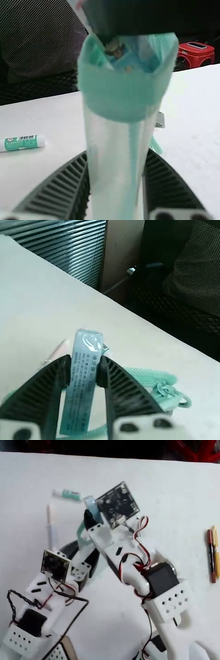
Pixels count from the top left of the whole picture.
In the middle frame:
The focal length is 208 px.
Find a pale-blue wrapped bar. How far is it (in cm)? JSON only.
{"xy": [87, 342], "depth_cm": 13.6}
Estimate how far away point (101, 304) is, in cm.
44.9
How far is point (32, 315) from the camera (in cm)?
40.4
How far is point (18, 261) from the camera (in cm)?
51.0
